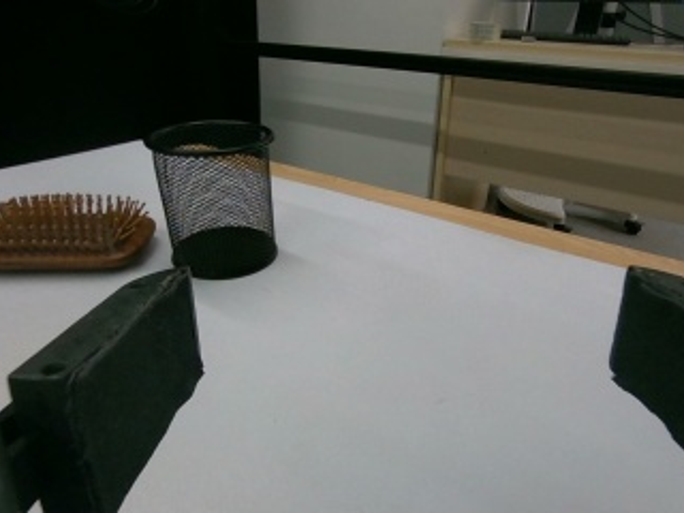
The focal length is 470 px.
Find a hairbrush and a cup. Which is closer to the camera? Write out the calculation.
Hairbrush: at (45, 231), depth ≈ 34.8 cm
Cup: at (212, 165), depth ≈ 30.9 cm
Compare the depths: 30.9 < 34.8
Answer: cup
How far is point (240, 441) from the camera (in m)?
0.21
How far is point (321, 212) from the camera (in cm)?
46.6
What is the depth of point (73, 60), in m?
1.35
